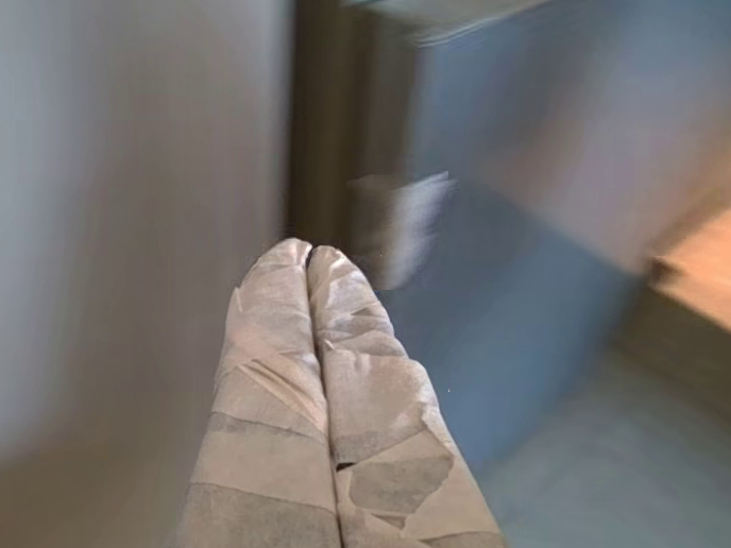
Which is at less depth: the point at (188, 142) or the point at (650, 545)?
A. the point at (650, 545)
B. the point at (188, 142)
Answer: B
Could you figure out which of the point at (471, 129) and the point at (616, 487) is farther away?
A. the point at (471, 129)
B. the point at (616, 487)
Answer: B
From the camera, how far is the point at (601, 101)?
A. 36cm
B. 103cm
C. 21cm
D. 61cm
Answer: D
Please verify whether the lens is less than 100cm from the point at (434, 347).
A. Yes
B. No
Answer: A
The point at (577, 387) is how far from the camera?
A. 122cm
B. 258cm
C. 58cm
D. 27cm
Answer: A
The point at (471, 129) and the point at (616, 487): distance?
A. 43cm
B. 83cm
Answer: B
